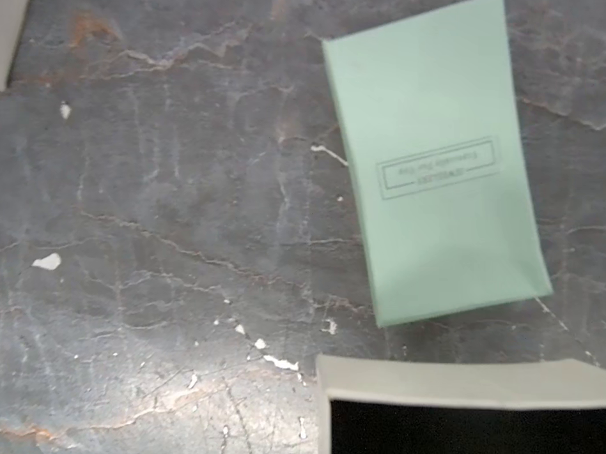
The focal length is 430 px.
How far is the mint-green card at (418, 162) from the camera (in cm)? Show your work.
Physical span ~ 4.8 cm
Edge pixels: (351, 176), (521, 143)
Span in pixels = sqrt((521 - 351)**2 + (176 - 143)**2) = 173 px
Depth = focal length * physical span / span in pixels = 430 * 4.8 / 173 = 11.9 cm
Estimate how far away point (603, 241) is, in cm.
14.7
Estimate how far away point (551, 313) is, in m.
0.151
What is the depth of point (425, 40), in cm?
11.9
